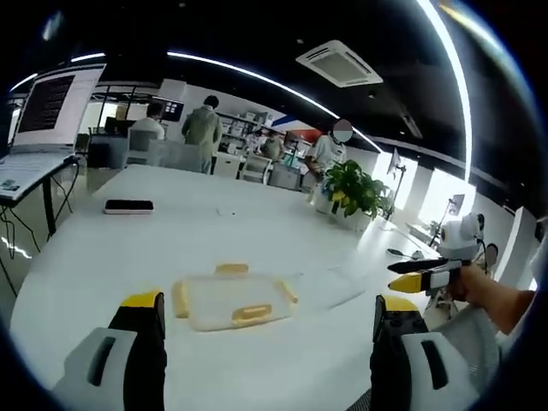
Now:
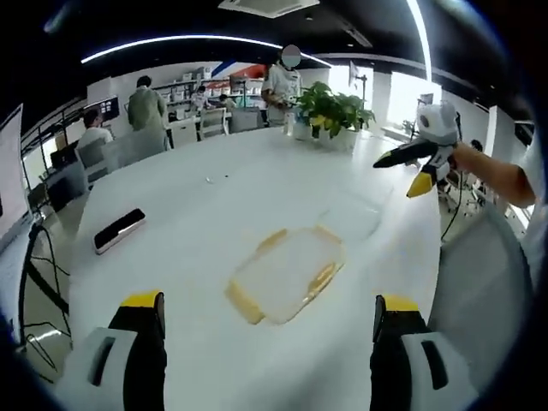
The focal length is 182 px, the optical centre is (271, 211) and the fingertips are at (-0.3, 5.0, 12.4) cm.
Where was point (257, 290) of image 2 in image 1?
[195, 297]
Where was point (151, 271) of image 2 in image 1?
[132, 248]
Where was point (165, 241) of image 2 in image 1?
[156, 233]
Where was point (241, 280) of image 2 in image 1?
[189, 285]
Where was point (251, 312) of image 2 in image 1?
[179, 307]
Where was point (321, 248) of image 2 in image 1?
[271, 295]
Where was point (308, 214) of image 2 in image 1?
[281, 269]
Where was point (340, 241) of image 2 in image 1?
[295, 300]
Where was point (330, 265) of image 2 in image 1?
[266, 306]
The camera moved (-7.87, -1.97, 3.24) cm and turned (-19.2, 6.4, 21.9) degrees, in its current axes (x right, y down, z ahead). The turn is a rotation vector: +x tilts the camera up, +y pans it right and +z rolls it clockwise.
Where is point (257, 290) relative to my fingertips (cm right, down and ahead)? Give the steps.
Match in image 1: (195, 297)
Lens distortion: noticeable, but triangulation still works here
With the camera's turn undone = (195, 297) rotated by (19.2, -6.4, -21.9) degrees = (205, 257)
Disparity in x = 205 - 257 = -52 px
Pixels from centre = 205 - 271 = -66 px
Depth = (focal length * move right - pixels from centre * move ahead) / disparity = (182 * (-7.87) - (-66) * 3.24) / (-52) = (-1432.34 - (-213.84)) / (-52) = -1218.5 / (-52) = 23.4 cm
Right of the camera ≈ -1.9 cm
Down from the camera ≈ 11.0 cm
From the fingertips = (right, down, depth) - fingertips = (-1.9, 11.0, 23.4) - (-0.3, 5.0, 12.4) = (-1.6, 6.0, 11.0) cm
Between the fingers? no
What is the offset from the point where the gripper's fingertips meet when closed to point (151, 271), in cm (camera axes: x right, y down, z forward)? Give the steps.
Match in image 1: (132, 248)
Lens distortion: too large to triangulate
Depth by eye ≈ 24.0 cm
Right of the camera ≈ -19.6 cm
Down from the camera ≈ 9.9 cm
From the fingertips = (right, down, depth) - fingertips = (-19.6, 9.9, 24.0) - (-0.3, 5.0, 12.4) = (-19.3, 4.9, 11.6) cm
Between the fingers? no
